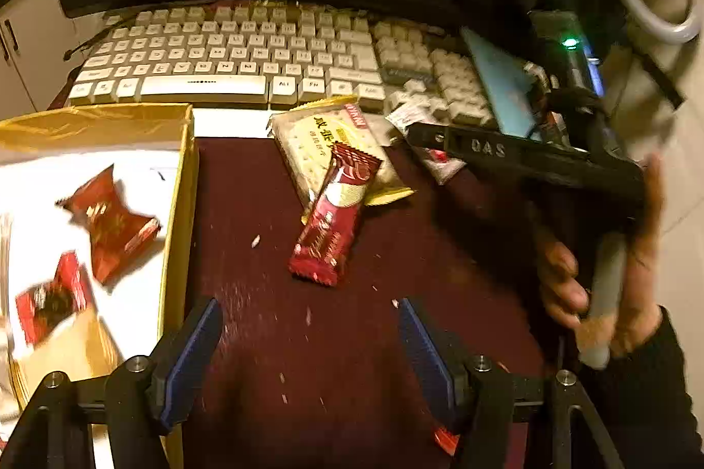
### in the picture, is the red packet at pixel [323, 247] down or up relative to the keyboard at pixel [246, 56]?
down

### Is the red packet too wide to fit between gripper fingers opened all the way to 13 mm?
Yes

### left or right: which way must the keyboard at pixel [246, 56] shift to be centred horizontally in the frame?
right

